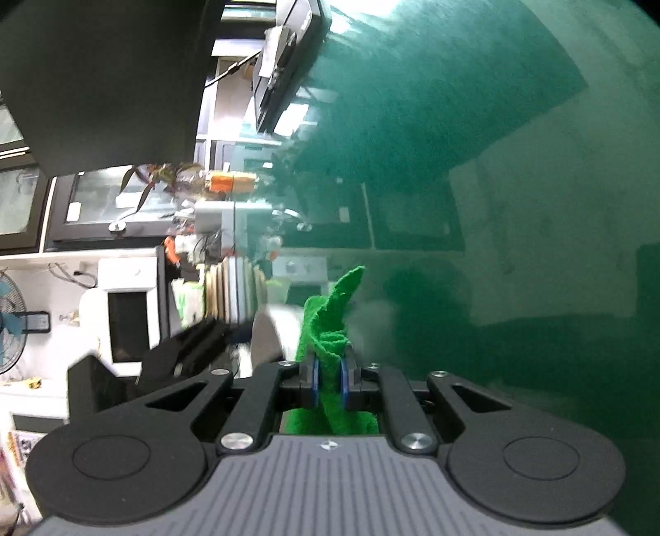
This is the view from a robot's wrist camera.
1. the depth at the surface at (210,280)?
66.1 cm
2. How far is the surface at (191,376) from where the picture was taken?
23.0 cm
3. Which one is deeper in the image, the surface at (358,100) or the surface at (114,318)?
The surface at (114,318)
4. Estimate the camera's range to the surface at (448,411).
7.3 cm
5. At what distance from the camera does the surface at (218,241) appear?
68.9 cm
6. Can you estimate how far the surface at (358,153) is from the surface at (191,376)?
22.1 cm
